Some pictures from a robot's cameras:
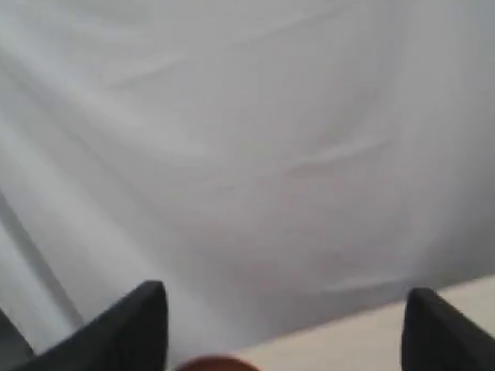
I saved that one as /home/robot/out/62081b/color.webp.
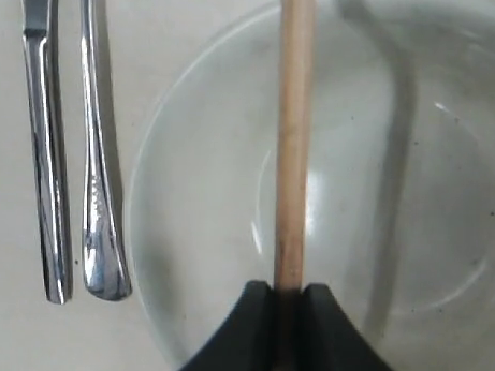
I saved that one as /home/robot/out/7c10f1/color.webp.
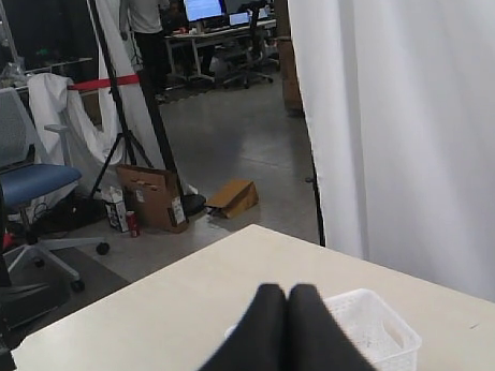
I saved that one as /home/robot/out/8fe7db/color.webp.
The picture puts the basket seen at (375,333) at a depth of 74 centimeters.
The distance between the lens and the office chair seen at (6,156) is 285 centimeters.
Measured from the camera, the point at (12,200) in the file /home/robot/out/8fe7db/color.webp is 243 centimeters away.
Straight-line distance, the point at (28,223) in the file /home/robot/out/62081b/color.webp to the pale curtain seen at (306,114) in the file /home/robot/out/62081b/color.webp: 39 centimeters.
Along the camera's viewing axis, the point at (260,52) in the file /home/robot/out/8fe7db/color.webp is 584 centimeters out.
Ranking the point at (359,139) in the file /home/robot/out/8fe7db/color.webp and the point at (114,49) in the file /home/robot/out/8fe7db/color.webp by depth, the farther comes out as the point at (114,49) in the file /home/robot/out/8fe7db/color.webp.
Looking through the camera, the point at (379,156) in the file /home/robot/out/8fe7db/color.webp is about 125 centimeters away.
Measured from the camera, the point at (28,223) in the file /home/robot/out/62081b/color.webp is 71 centimeters away.
